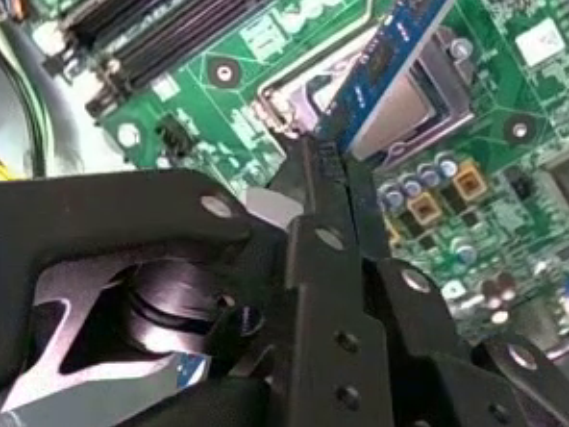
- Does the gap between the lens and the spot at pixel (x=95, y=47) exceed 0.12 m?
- yes
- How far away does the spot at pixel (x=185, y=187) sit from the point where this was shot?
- 0.118 m
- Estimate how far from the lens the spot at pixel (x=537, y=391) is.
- 0.116 m
